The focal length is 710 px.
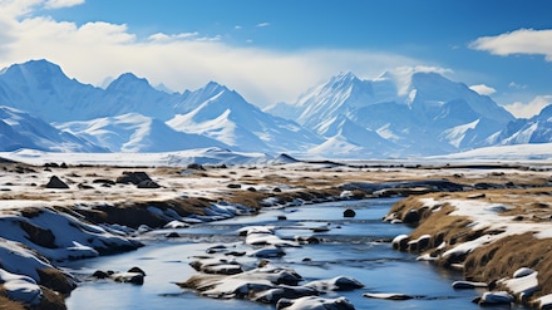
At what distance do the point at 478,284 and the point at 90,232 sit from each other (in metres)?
33.0

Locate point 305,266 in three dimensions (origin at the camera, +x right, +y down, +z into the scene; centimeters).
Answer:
(201, 760, 4824)

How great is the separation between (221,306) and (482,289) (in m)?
14.8

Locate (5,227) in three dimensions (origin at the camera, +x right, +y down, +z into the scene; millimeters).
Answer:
(-19192, 5177, 51026)

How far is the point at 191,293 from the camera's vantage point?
130ft

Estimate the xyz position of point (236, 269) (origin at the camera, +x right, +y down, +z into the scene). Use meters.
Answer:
(-2.47, 7.16, 44.56)

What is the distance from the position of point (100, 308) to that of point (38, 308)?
12.2 ft

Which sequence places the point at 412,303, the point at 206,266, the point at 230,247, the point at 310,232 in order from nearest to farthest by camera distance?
1. the point at 412,303
2. the point at 206,266
3. the point at 230,247
4. the point at 310,232

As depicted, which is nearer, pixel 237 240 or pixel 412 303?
pixel 412 303

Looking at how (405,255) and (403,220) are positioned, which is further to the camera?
(403,220)

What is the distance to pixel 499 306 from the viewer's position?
34772 millimetres

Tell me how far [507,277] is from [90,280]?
24.5 metres

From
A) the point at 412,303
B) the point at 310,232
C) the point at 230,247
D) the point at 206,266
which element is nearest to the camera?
the point at 412,303

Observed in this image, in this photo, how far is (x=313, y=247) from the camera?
58462 millimetres

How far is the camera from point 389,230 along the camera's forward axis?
71247 millimetres

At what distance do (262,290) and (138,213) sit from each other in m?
39.6

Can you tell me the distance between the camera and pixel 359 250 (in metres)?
56.9

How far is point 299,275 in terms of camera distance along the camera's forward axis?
42.9 meters

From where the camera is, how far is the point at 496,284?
3955 centimetres

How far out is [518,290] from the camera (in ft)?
121

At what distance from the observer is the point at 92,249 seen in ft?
181

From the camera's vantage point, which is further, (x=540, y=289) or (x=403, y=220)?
(x=403, y=220)

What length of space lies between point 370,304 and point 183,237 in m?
32.9
